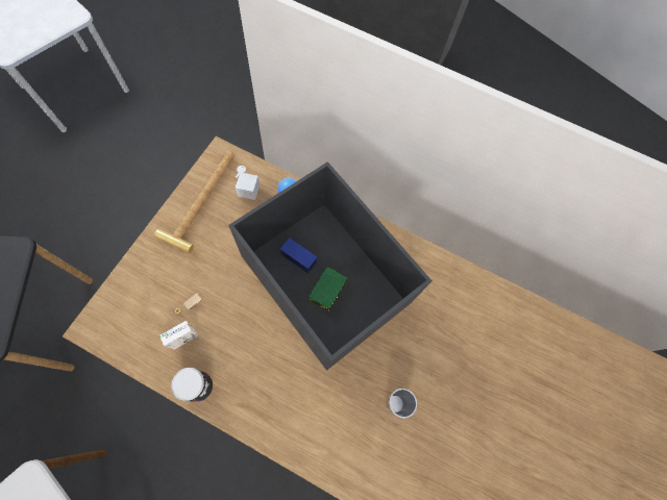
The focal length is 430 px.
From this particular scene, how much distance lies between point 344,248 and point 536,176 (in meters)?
0.567

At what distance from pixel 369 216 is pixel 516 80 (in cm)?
196.5

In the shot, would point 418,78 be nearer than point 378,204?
Yes

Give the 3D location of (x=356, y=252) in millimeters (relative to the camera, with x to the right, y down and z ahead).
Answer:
(68, 8, 1245)

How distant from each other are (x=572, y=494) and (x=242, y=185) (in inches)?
46.47

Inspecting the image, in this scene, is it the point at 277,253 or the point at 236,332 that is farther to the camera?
the point at 277,253

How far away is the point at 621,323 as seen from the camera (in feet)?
5.275

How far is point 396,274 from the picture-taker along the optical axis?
3.730 feet

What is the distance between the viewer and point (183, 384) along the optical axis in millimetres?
988

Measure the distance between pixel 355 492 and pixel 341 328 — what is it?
394 millimetres

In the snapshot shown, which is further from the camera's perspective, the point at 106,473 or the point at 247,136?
the point at 247,136

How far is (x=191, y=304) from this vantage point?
1.153 meters

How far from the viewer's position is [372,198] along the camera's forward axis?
1.711 meters

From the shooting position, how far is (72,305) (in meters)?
1.886

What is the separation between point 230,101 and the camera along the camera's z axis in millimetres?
2326

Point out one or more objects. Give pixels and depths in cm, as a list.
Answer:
- block [298, 255]: 118.4 cm
- box [178, 335]: 105.7 cm
- cube [247, 185]: 124.5 cm
- hammer [195, 208]: 124.2 cm

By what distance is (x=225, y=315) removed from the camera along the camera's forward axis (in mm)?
1161

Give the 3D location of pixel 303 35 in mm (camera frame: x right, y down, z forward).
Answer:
(-80, -576, 1148)
